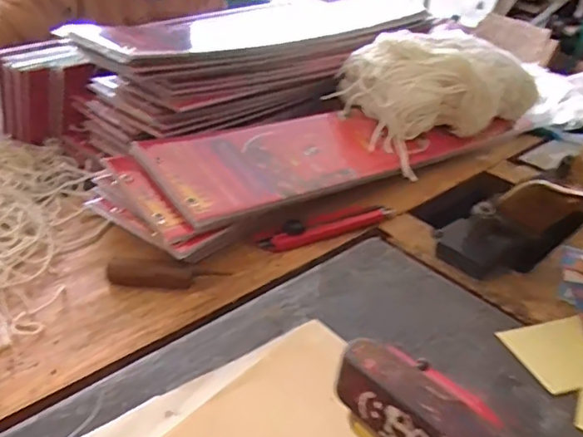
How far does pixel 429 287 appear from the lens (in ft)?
1.486

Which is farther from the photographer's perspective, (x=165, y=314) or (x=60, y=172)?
(x=60, y=172)

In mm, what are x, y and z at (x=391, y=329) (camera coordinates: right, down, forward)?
(75, 84, 414)

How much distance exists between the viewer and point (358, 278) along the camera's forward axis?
45.8 centimetres

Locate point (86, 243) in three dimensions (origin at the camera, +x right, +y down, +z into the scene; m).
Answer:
(-0.174, 0.022, 0.469)

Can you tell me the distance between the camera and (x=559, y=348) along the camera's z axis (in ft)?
1.344

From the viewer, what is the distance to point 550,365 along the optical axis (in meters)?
0.395

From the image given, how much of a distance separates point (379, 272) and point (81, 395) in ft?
0.817

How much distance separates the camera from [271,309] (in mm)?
416

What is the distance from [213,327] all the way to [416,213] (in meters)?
0.269

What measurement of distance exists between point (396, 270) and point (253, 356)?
158 mm

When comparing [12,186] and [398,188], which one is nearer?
[12,186]

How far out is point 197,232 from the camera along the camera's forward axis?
0.427 meters

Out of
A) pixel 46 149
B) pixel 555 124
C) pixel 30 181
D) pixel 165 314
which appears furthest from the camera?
pixel 555 124

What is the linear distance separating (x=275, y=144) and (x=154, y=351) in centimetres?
25.3

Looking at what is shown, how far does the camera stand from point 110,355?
1.213 ft

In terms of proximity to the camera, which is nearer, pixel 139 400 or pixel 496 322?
pixel 139 400

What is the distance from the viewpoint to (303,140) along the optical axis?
57.2 cm

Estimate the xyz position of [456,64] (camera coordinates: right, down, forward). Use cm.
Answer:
(18.2, -17.1, 61.0)

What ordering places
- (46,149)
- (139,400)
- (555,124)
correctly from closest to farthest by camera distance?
(139,400) → (46,149) → (555,124)

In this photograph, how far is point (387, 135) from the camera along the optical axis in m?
0.606

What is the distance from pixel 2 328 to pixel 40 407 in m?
0.078

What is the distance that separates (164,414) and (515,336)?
0.861ft
